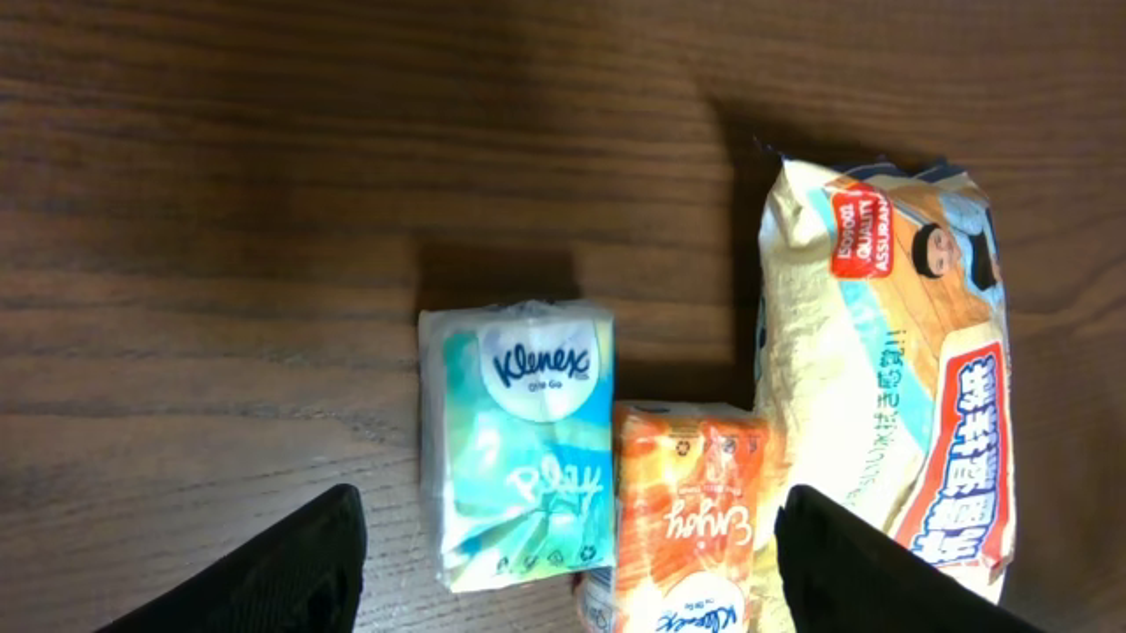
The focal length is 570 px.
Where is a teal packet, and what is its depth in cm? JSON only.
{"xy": [518, 359], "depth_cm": 14.5}
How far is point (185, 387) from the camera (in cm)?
14.5
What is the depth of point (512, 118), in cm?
17.2
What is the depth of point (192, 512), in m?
0.147
